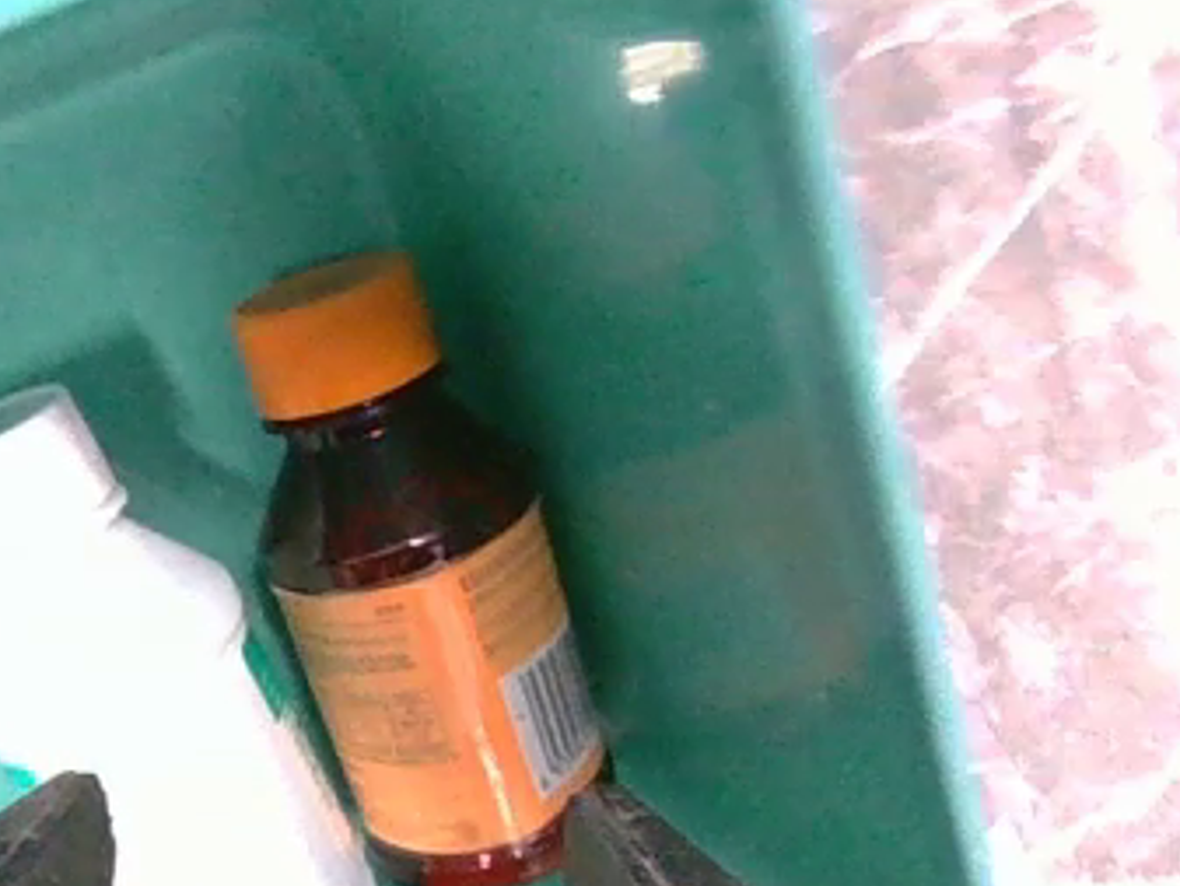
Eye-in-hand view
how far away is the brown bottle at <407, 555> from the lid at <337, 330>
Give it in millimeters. Estimated: 33 millimeters.
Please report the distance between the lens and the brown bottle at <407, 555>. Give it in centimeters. Looks like 20.1 centimeters.
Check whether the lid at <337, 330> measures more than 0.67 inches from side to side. Yes.
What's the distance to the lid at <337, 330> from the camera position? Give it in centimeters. It's roughly 19.4 centimeters from the lens.
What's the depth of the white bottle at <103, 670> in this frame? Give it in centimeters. It's roughly 19.5 centimeters from the lens.
